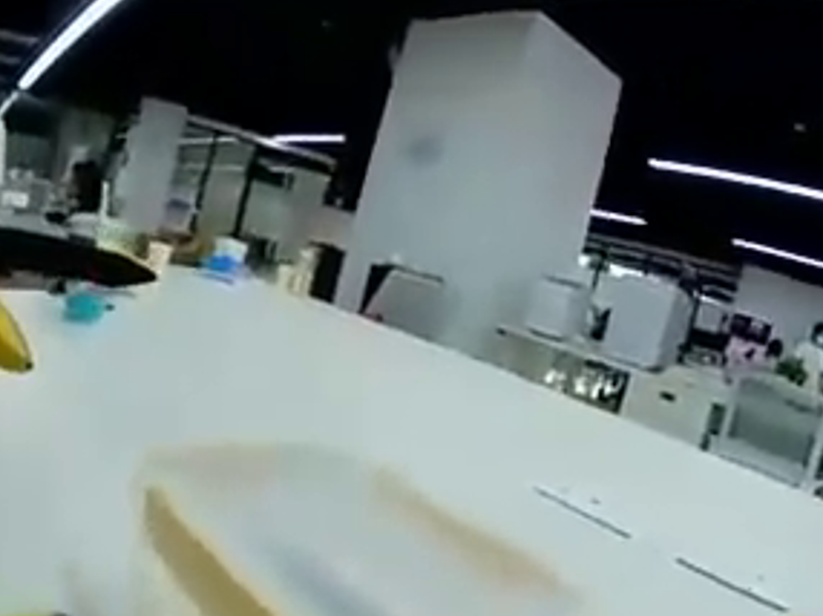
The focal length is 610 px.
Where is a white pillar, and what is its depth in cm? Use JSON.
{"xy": [484, 165], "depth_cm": 323.7}
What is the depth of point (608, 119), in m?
3.79
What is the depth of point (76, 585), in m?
0.27
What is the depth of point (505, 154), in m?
3.15
